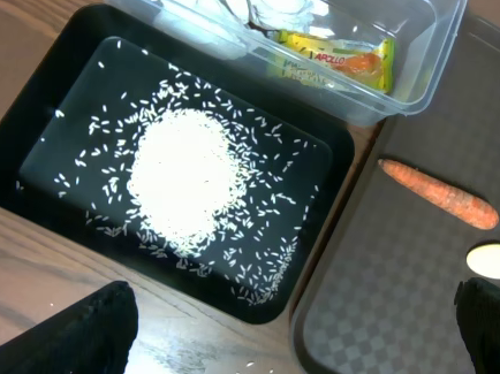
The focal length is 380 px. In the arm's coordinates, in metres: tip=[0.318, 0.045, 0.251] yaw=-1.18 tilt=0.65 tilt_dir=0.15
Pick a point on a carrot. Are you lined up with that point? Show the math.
Carrot: at (448, 197)
Where the gripper would land if it went straight down: (243, 249)
Error right in the image ≈ 0.204 m
Error up in the image ≈ 0.052 m
Image right, in the arm's axes = (cos(yaw), sin(yaw)) = (cos(-1.18), sin(-1.18)) = (0.381, -0.925)
Image up, in the arm's axes = (-sin(yaw), cos(yaw)) = (0.925, 0.381)
Move = error right · image right + error up · image up = 0.204 · (0.381, -0.925) + 0.052 · (0.925, 0.381) = (0.126, -0.169) m
Goal = tip + move = (0.318, 0.045) + (0.126, -0.169) = (0.444, -0.124) m
Length of the move = √(0.126² + (-0.169)²) = 0.211 m
Lined up (within 0.02 m)? 0.211 ≥ 0.02, so no
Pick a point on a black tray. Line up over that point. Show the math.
Black tray: at (111, 58)
Where the gripper would land if it went straight down: (243, 249)
Error right in the image ≈ -0.129 m
Error up in the image ≈ 0.177 m
Image right, in the arm's axes = (cos(yaw), sin(yaw)) = (cos(-1.18), sin(-1.18)) = (0.381, -0.925)
Image up, in the arm's axes = (-sin(yaw), cos(yaw)) = (0.925, 0.381)
Move = error right · image right + error up · image up = -0.129 · (0.381, -0.925) + 0.177 · (0.925, 0.381) = (0.115, 0.187) m
Goal = tip + move = (0.318, 0.045) + (0.115, 0.187) = (0.433, 0.232) m
Length of the move = √(0.115² + 0.187²) = 0.220 m
Lined up before moving (within 0.02 m)? 0.220 ≥ 0.02, so no
